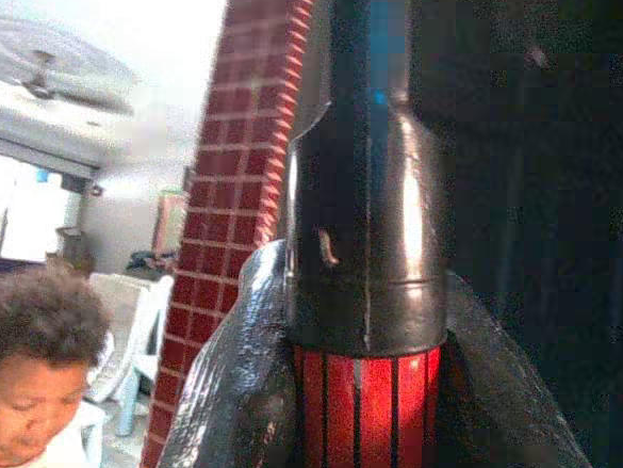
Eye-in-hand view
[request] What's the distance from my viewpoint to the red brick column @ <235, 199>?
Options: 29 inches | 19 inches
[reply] 19 inches
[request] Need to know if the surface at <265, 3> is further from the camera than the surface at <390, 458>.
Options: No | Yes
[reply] Yes
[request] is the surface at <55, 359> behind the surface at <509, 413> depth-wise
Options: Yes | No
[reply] Yes
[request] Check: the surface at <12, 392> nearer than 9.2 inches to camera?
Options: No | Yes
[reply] No
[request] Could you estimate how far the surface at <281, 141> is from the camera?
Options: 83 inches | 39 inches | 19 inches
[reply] 19 inches
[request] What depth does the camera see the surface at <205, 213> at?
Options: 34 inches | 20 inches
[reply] 20 inches
